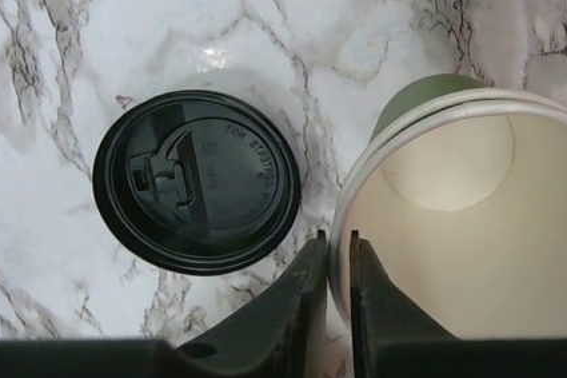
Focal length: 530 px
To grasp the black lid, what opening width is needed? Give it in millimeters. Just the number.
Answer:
94
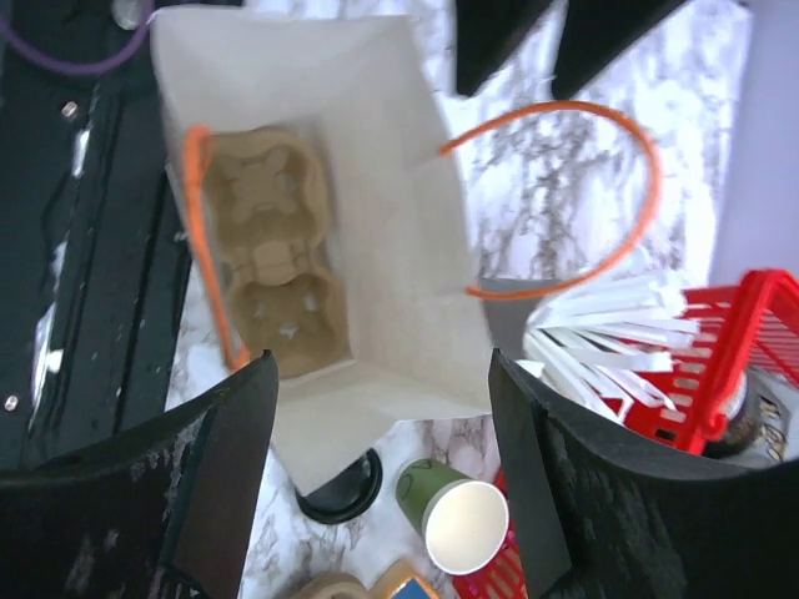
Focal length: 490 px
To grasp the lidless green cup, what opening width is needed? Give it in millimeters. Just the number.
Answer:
82
